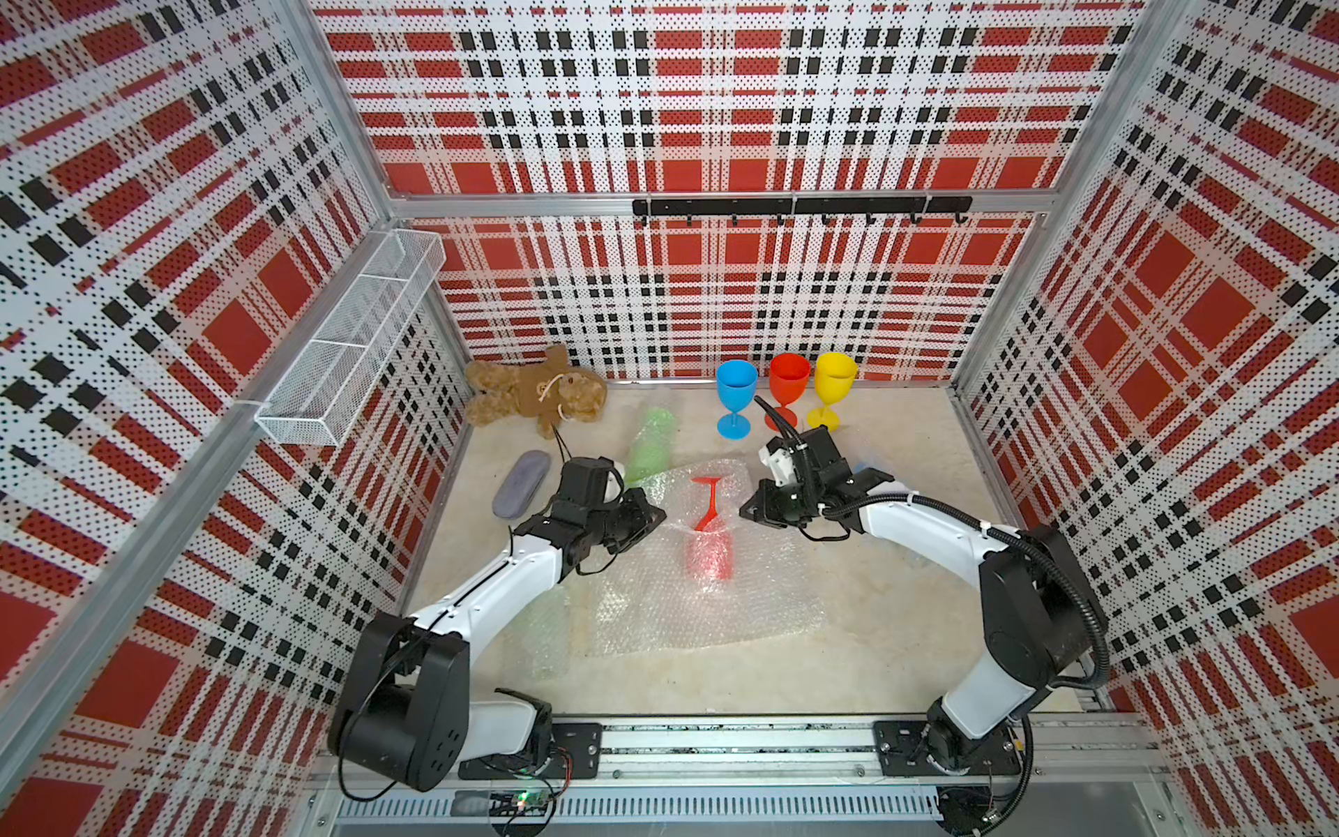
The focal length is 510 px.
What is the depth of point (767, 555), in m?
0.921
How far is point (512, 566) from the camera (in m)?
0.553
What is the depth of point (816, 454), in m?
0.709
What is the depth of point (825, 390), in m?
1.061
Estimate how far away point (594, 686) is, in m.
0.813
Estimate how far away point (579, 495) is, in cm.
67.7
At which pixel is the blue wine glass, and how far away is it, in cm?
(734, 426), 114.6 cm
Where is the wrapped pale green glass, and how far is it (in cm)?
(545, 629), 78.7 cm
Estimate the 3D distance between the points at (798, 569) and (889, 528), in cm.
31.6
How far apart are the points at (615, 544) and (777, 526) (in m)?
0.255
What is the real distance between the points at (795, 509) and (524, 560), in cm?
39.4
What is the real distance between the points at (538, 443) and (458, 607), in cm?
68.3
